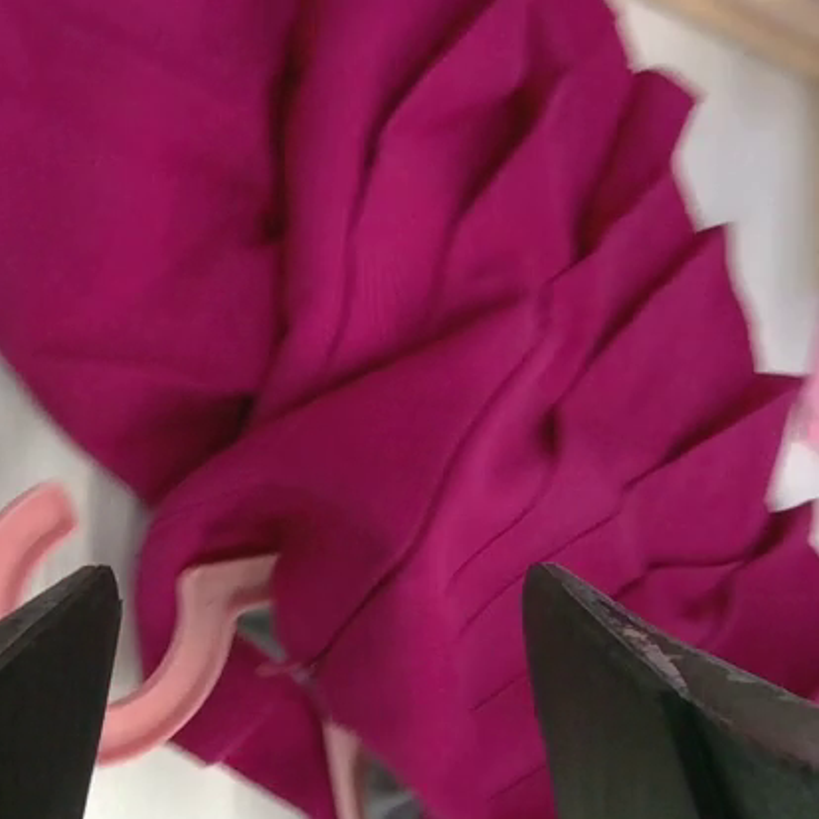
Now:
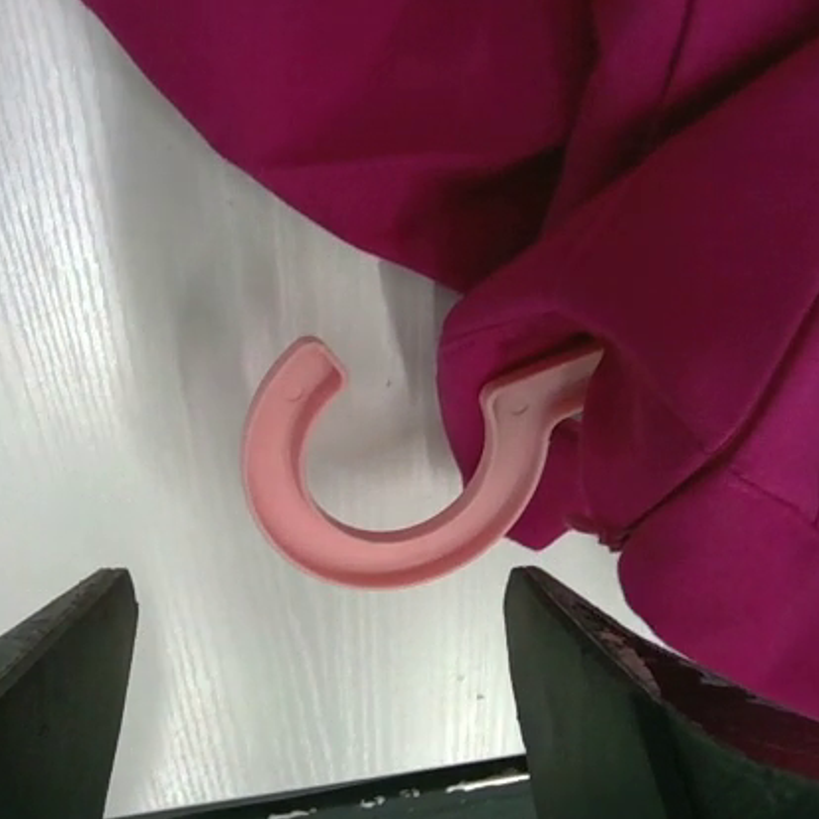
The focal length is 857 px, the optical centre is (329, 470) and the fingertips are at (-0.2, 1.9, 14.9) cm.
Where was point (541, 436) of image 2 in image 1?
[224, 627]
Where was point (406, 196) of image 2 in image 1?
[136, 407]
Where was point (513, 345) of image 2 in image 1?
[215, 528]
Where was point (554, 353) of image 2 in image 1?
[239, 553]
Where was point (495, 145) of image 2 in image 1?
[211, 378]
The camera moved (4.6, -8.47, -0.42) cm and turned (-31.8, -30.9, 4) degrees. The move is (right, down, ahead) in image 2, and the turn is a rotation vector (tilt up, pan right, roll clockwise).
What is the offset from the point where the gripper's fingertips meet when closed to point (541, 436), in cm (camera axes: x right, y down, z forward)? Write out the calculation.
Match in image 1: (224, 627)
Lens distortion: small
With the camera's turn undone = (224, 627) rotated by (31.8, 30.9, -4) degrees = (726, 101)
Parallax in y = 101 - 436 = -335 px
Pixels from centre = 101 - 470 = -369 px
Depth = (focal length × move down - pixels from centre × move ahead) / parallax = (857 × (-8.47) - (-369) × (-0.42)) / (-335) = (-7258.79 - 154.98) / (-335) = -7413.77 / (-335) = 22.1 cm
Right of the camera = (x - centre x) × depth / focal length = (541 - 329) × 22.1 / 857 = 5.5 cm
Down from the camera = (y - centre y) × depth / focal length = (436 - 470) × 22.1 / 857 = -0.9 cm
Offset = (right, down, depth) - fingertips = (5.5, -0.9, 22.1) - (-0.2, 1.9, 14.9) = (5.7, -2.8, 7.2) cm
Between the fingers? no
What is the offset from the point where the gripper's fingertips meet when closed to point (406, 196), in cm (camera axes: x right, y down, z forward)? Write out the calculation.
Match in image 1: (136, 407)
Lens distortion: small
With the camera's turn undone = (136, 407) rotated by (31.8, 30.9, -4) degrees = (609, -177)
Parallax in y = -177 - 196 = -373 px
Pixels from centre = -177 - 470 = -647 px
Depth = (focal length × move down - pixels from centre × move ahead) / parallax = (857 × (-8.47) - (-647) × (-0.42)) / (-373) = (-7258.79 - 271.74) / (-373) = -7530.53 / (-373) = 20.2 cm
Right of the camera = (x - centre x) × depth / focal length = (406 - 329) × 20.2 / 857 = 1.8 cm
Down from the camera = (y - centre y) × depth / focal length = (196 - 470) × 20.2 / 857 = -6.5 cm
Offset = (right, down, depth) - fingertips = (1.8, -6.5, 20.2) - (-0.2, 1.9, 14.9) = (2.0, -8.4, 5.3) cm
Between the fingers? no
